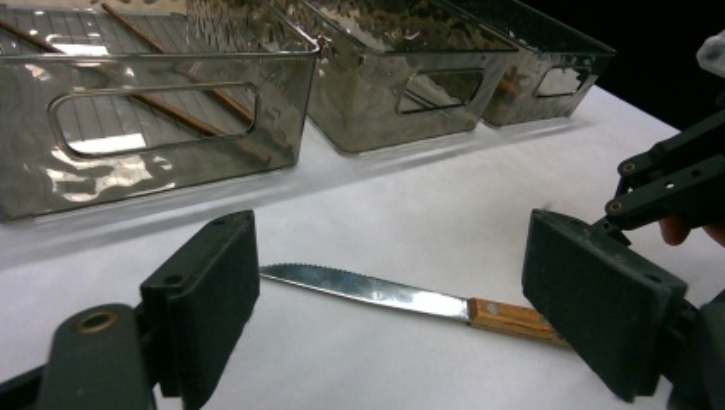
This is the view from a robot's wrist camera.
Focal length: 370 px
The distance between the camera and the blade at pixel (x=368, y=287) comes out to 18.1 centimeters.
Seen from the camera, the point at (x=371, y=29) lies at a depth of 44.6 centimeters.
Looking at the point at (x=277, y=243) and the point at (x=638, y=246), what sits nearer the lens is the point at (x=277, y=243).
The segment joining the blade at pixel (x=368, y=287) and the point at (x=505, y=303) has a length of 7.0 centimeters.
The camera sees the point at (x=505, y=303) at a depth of 18.7 centimeters.
